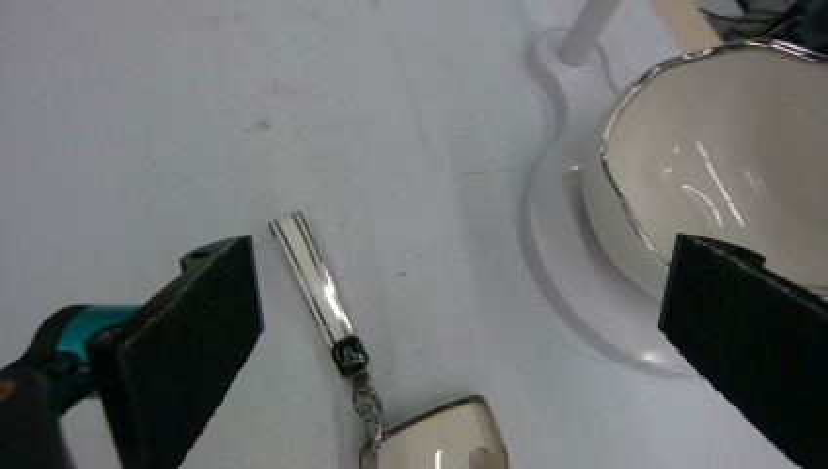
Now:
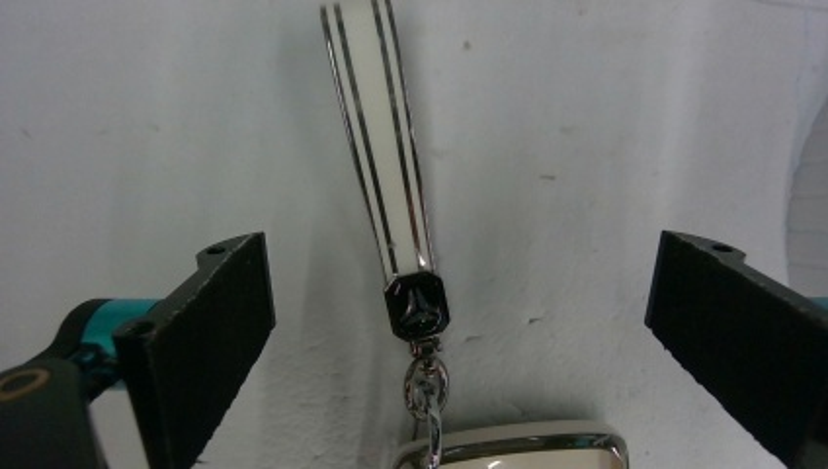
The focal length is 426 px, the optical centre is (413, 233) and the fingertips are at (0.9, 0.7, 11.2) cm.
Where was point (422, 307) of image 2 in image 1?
[352, 356]
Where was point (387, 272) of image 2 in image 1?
[328, 343]
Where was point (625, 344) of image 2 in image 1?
[473, 350]
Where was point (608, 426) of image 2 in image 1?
[476, 394]
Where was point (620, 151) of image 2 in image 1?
[434, 252]
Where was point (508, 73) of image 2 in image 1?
[367, 231]
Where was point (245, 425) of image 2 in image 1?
out of view
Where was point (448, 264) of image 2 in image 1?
[362, 332]
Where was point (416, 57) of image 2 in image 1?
[319, 235]
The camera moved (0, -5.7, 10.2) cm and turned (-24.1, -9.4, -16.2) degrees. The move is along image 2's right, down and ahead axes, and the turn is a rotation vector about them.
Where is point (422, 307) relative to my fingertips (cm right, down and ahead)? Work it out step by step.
Match in image 1: (352, 356)
Lens distortion: small
Without the rotation = (352, 356) rotated by (24.1, 9.4, 16.2) degrees = (417, 163)
Disparity in y = 163 − 307 = -144 px
Pixels from centre = 163 − 233 = -70 px
Depth = (focal length × move down − pixels from centre × move ahead) ÷ disparity = (426 × (-5.7) − (-70) × 10.2) ÷ (-144) = (-2428.2 − (-714)) ÷ (-144) = -1714.2 ÷ (-144) = 11.9 cm
Right of the camera = (x − centre x) × depth ÷ focal length = (422 − 413) × 11.9 ÷ 426 = 0.3 cm
Down from the camera = (y − centre y) × depth ÷ focal length = (307 − 233) × 11.9 ÷ 426 = 2.1 cm
Offset = (right, down, depth) − fingertips = (0.3, 2.1, 11.9) − (0.9, 0.7, 11.2) = (-0.6, 1.4, 0.7) cm
Between the fingers? maybe
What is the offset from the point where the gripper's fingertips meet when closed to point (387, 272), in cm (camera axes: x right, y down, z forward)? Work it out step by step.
Match in image 1: (328, 343)
Lens distortion: small
Without the rotation = (328, 343) rotated by (24.1, 9.4, 16.2) degrees = (398, 145)
Disparity in y = 145 − 272 = -127 px
Pixels from centre = 145 − 233 = -88 px
Depth = (focal length × move down − pixels from centre × move ahead) ÷ disparity = (426 × (-5.7) − (-88) × 10.2) ÷ (-127) = (-2428.2 − (-897.6)) ÷ (-127) = -1530.6 ÷ (-127) = 12.1 cm
Right of the camera = (x − centre x) × depth ÷ focal length = (387 − 413) × 12.1 ÷ 426 = -0.7 cm
Down from the camera = (y − centre y) × depth ÷ focal length = (272 − 233) × 12.1 ÷ 426 = 1.1 cm
Offset = (right, down, depth) − fingertips = (-0.7, 1.1, 12.1) − (0.9, 0.7, 11.2) = (-1.6, 0.4, 0.9) cm
Between the fingers? maybe
